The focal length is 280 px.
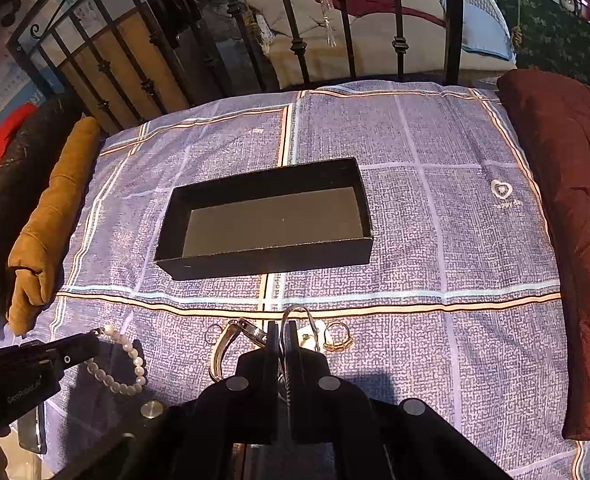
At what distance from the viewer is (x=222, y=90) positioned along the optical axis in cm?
63.9

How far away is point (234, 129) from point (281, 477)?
1.366 feet

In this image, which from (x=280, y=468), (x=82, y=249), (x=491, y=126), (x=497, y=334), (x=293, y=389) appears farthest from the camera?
(x=82, y=249)

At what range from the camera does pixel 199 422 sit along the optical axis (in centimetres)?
5.9

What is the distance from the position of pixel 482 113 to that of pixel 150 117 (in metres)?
0.892

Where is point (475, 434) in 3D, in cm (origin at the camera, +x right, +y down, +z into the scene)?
(13.9, 14.0, 13.3)

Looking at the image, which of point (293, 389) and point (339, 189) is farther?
point (339, 189)

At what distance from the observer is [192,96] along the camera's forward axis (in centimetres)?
67.0

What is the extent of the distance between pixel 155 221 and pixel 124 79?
2.113ft

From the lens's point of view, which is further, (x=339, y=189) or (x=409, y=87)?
(x=409, y=87)

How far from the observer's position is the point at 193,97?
2.231 ft

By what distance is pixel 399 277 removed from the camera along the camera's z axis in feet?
0.728

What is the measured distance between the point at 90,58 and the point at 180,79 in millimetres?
337

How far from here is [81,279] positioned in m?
0.294

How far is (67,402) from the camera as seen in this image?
0.622 ft

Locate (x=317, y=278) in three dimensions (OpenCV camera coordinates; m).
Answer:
(0.020, 0.034, 0.242)

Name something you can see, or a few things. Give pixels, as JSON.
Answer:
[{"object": "watch", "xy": [223, 345]}, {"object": "gold ring", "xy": [338, 338]}, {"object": "pearl bracelet", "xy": [121, 369]}, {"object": "thin silver bangle", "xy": [300, 313]}]

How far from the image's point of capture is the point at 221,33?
1.449 metres
